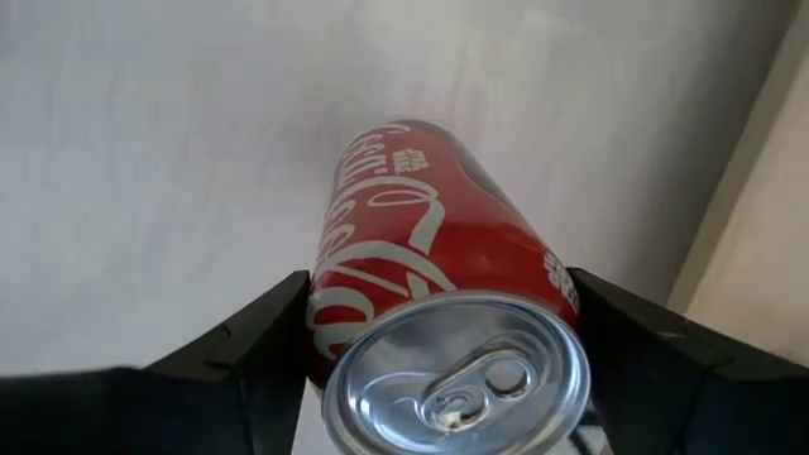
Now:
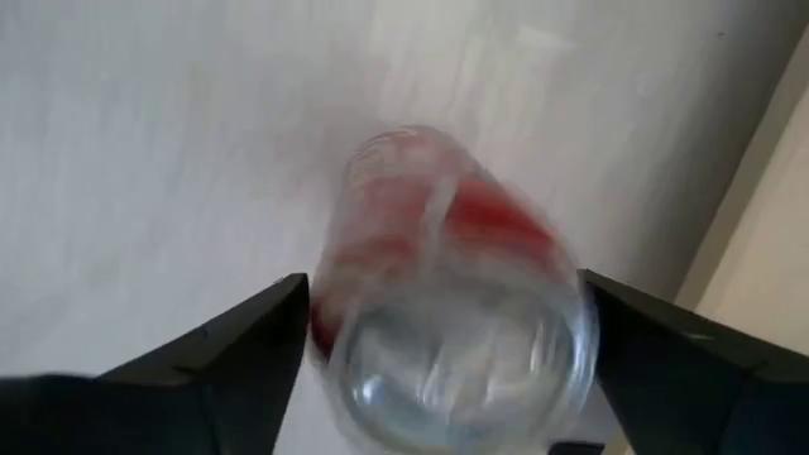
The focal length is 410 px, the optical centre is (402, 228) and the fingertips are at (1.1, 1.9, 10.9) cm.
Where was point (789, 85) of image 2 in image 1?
[790, 50]
